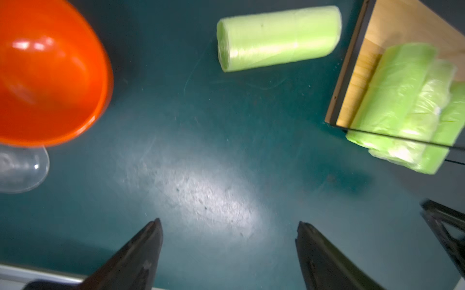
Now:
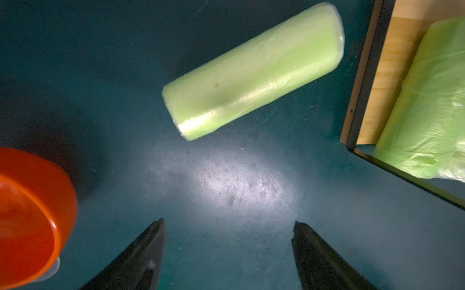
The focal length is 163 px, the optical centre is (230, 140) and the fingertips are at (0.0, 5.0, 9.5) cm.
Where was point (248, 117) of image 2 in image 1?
[266, 80]
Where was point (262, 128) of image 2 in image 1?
[272, 91]
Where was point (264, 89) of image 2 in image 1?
[290, 45]
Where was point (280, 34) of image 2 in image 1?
[305, 10]
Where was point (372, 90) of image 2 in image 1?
[350, 84]
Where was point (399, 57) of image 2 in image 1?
[367, 66]
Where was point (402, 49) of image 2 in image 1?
[369, 62]
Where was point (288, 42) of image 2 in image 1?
[310, 18]
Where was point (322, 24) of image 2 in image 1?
[332, 15]
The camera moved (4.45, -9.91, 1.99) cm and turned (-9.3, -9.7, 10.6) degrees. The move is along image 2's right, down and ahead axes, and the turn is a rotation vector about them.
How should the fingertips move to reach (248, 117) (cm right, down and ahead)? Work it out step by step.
Same point in image 1: (266, 80)
Lens distortion: small
Without the rotation = (266, 80) rotated by (9.3, 9.7, -10.6) degrees = (284, 34)
Shift in y = 34 - 117 = -83 px
Pixels from centre = 34 - 140 = -106 px
Depth = (focal length · move down - pixels from centre · move ahead) / shift = (163 · (-9.91) - (-106) · 1.99) / (-83) = (-1615.33 - (-210.94)) / (-83) = -1404.39 / (-83) = 16.9 cm
Right of the camera ≈ 2.0 cm
Down from the camera ≈ -2.3 cm
From the fingertips = (right, down, depth) - fingertips = (2.0, -2.3, 16.9) - (0.0, 5.0, 9.5) = (2.0, -7.3, 7.4) cm
Between the fingers? no
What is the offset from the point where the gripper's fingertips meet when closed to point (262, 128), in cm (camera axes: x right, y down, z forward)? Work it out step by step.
Same point in image 1: (272, 91)
Lens distortion: small
Without the rotation = (272, 91) rotated by (9.3, 9.7, -10.6) degrees = (293, 46)
Shift in y = 46 - 128 = -82 px
Pixels from centre = 46 - 140 = -94 px
Depth = (focal length · move down - pixels from centre · move ahead) / shift = (163 · (-9.91) - (-94) · 1.99) / (-82) = (-1615.33 - (-187.06)) / (-82) = -1428.27 / (-82) = 17.4 cm
Right of the camera = (x - centre x) · depth / focal length = (262 - 230) · 17.4 / 163 = 3.4 cm
Down from the camera = (y - centre y) · depth / focal length = (128 - 140) · 17.4 / 163 = -1.3 cm
From the fingertips = (right, down, depth) - fingertips = (3.4, -1.3, 17.4) - (0.0, 5.0, 9.5) = (3.4, -6.3, 7.9) cm
Between the fingers? no
